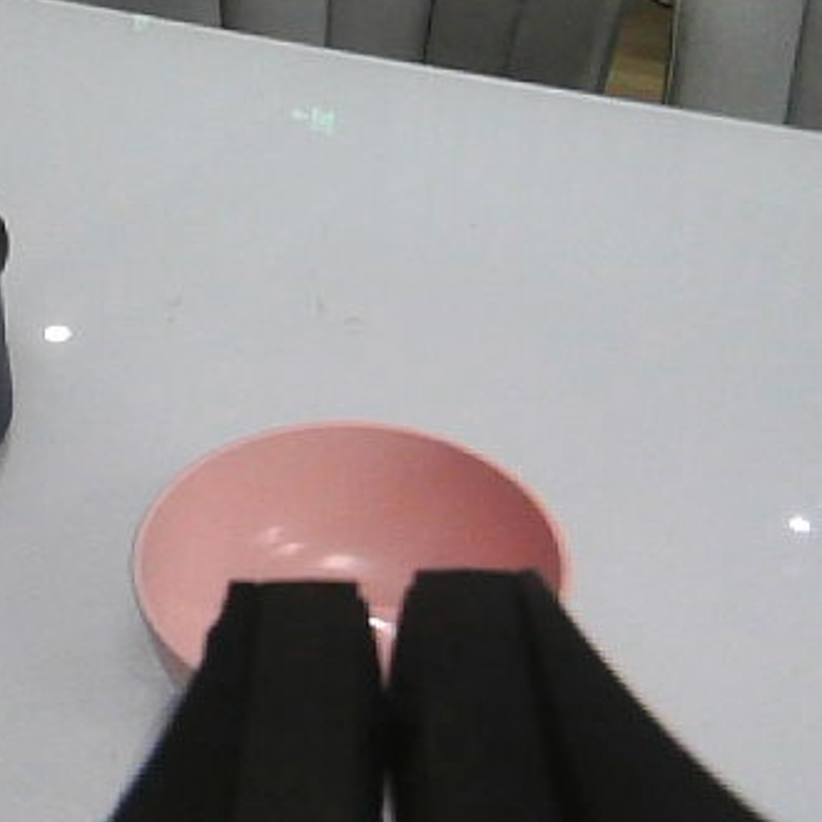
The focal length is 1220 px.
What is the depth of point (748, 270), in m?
0.680
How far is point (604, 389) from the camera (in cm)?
57.0
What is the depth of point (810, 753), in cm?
39.0
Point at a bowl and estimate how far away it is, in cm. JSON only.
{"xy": [359, 501], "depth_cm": 44.0}
